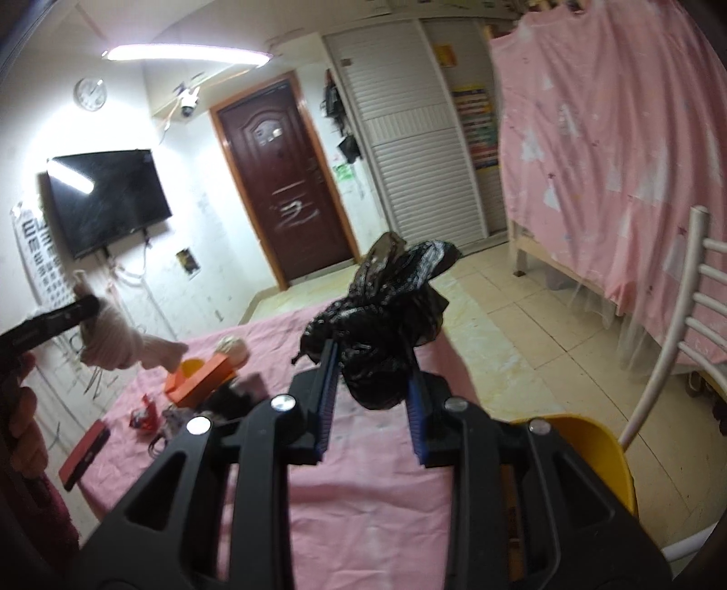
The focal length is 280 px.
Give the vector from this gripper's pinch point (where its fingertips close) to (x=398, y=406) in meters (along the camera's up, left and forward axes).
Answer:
(-0.065, -0.025, 0.091)

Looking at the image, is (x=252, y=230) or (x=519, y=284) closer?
(x=519, y=284)

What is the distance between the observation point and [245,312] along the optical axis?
247.6 cm

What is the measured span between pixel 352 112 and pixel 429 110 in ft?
1.852

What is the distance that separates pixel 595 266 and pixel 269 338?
1249 millimetres

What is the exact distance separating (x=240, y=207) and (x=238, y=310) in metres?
1.010

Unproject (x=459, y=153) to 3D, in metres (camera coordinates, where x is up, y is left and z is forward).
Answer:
(1.011, -0.693, 1.875)

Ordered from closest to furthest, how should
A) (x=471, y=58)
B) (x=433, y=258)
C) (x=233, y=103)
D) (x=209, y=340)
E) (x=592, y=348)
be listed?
(x=433, y=258)
(x=209, y=340)
(x=592, y=348)
(x=471, y=58)
(x=233, y=103)

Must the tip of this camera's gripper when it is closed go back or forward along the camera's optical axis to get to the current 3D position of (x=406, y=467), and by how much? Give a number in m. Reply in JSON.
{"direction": "forward", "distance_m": 0.038}

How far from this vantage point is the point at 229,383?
25.8 cm

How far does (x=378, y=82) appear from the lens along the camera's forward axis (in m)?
1.624

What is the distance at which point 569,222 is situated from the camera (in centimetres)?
101.8

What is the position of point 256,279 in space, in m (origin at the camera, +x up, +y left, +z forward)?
(0.069, 1.167, 2.782)

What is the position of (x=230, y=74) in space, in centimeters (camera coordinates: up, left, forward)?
(167.5, 108.5, 152.8)

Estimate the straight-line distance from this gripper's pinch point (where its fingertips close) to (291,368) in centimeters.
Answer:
21.6

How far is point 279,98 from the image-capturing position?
2.177 metres

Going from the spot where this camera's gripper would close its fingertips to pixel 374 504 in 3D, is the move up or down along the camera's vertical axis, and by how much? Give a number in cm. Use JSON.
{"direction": "down", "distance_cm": 10.9}

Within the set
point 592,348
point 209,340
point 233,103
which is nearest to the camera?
point 209,340

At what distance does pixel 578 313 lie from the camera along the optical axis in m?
1.160

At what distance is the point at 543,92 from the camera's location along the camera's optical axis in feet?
2.909

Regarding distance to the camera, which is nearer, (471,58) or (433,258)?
(433,258)

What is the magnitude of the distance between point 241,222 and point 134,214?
135.9cm

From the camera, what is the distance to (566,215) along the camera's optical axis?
101.9 centimetres

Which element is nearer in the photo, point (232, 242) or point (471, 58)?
point (471, 58)

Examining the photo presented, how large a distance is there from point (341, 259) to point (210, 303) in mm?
1385

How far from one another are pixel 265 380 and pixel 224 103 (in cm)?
285.1

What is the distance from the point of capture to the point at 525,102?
1.040m
